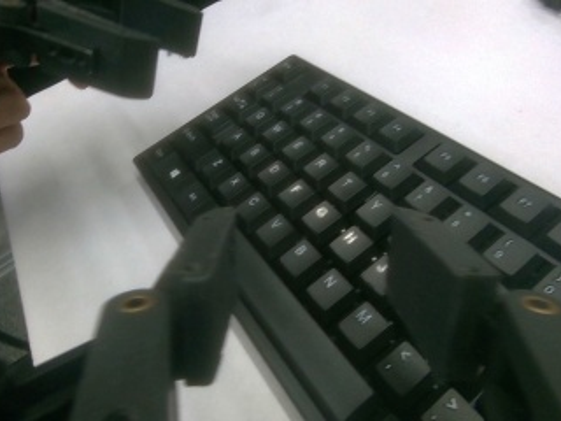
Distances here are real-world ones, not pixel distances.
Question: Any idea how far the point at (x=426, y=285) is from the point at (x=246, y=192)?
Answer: 121 mm.

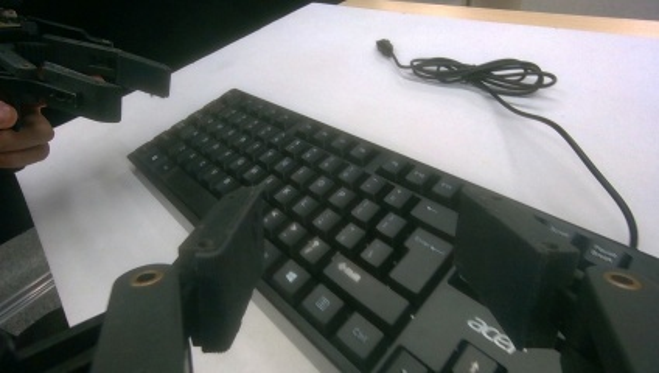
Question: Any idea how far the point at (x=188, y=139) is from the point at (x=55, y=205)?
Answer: 134 mm.

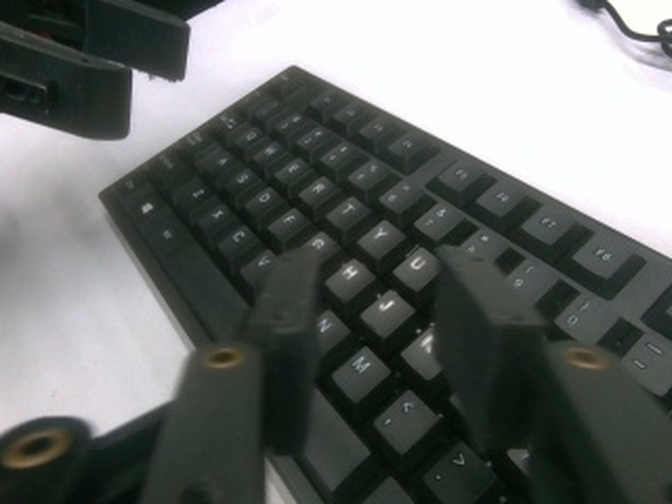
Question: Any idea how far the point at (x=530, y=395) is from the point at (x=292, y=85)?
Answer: 211 mm.

